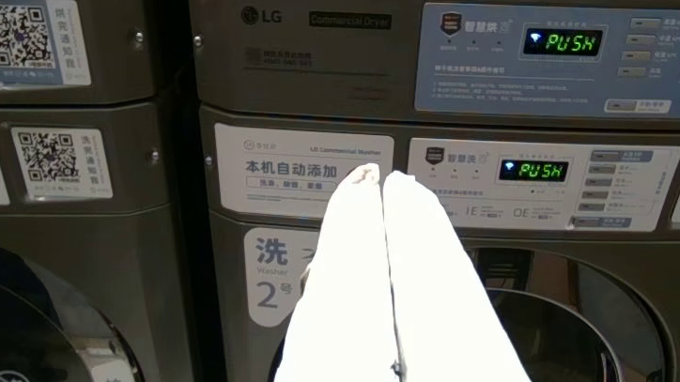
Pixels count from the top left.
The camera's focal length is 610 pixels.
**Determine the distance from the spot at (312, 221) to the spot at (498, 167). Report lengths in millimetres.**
212 mm

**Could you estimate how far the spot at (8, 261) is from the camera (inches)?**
30.1 in.

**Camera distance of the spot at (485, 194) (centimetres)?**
Looks like 67.2 cm.

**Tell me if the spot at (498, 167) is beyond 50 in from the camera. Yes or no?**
no

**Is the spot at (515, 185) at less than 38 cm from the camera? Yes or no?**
no

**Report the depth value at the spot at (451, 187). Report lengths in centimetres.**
66.9 cm, roughly.

